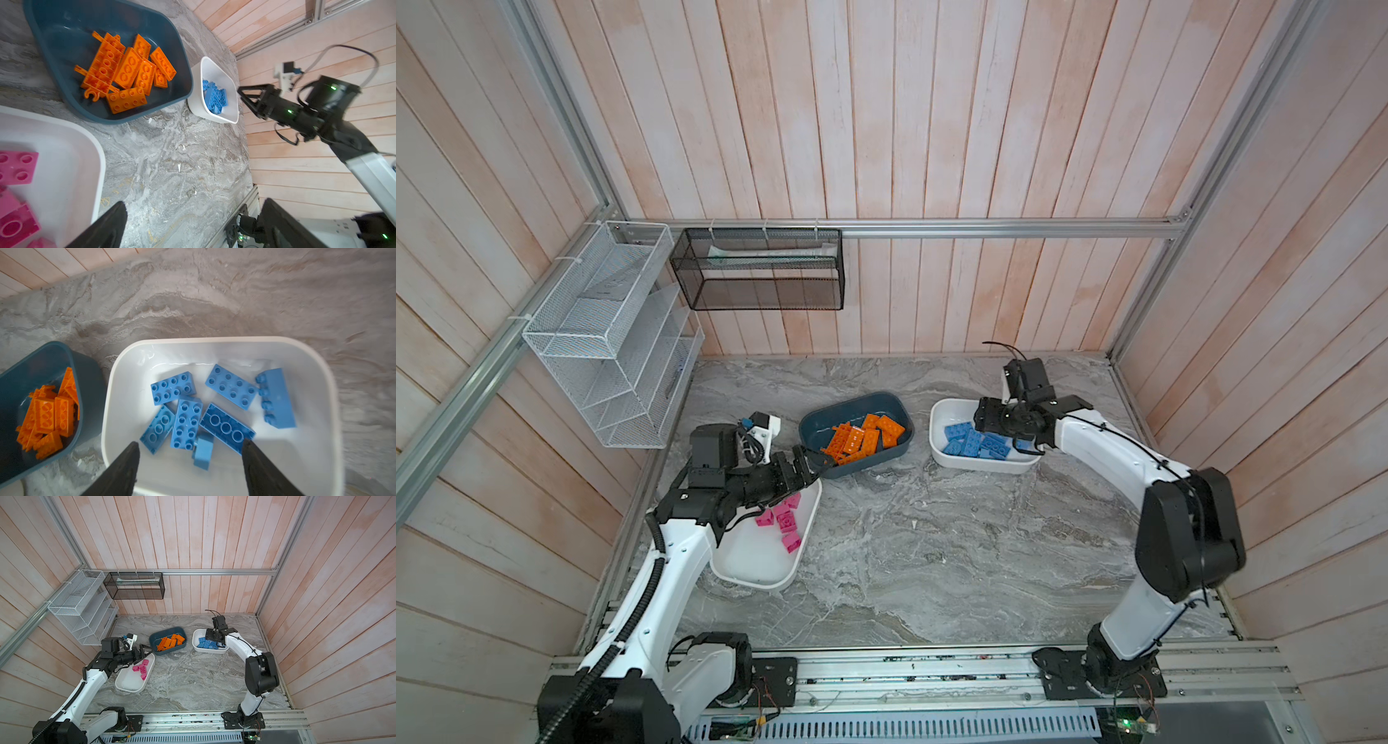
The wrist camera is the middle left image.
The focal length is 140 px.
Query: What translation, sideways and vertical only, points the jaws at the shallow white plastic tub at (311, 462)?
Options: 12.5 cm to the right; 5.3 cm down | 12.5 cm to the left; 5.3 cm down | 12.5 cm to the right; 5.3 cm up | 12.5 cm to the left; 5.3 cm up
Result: 12.5 cm to the right; 5.3 cm down
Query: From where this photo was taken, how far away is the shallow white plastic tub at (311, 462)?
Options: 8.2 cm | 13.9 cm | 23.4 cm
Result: 13.9 cm
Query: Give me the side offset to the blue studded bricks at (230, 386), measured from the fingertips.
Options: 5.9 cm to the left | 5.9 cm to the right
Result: 5.9 cm to the right
